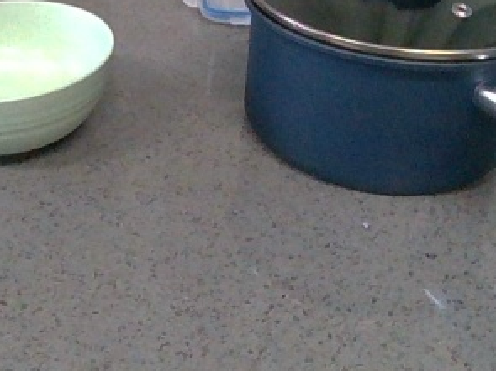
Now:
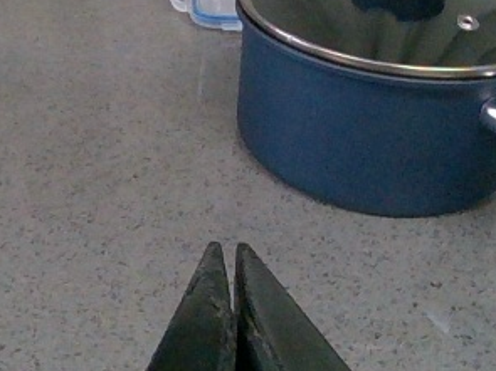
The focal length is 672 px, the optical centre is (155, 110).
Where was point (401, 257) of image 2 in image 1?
[398, 231]
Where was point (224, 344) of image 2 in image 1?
on the gripper
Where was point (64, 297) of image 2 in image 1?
[82, 263]
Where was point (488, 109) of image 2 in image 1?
[481, 91]
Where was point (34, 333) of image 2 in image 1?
[54, 293]
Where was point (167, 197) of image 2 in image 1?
[178, 175]
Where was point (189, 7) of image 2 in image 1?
[199, 2]
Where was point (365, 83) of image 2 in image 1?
[365, 65]
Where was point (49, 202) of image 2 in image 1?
[67, 179]
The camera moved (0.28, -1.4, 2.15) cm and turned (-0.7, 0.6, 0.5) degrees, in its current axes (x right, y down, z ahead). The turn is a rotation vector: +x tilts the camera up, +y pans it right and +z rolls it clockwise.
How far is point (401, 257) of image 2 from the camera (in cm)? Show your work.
Same point in image 1: (398, 231)
Lens distortion: small
With the camera's turn undone = (398, 231) rotated by (0.7, -0.6, -0.5) degrees = (391, 220)
Disparity in y = 220 - 257 = -37 px
Pixels from centre = 220 - 110 = 110 px
Depth = (focal length * move down - pixels from centre * move ahead) / disparity = (672 * (-1.4) - 110 * 2.15) / (-37) = (-940.8 - 236.5) / (-37) = -1177.3 / (-37) = 31.8 cm
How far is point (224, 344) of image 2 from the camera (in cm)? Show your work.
Same point in image 1: it moves with the camera, so can't triangulate
Depth ≈ 7.7 cm
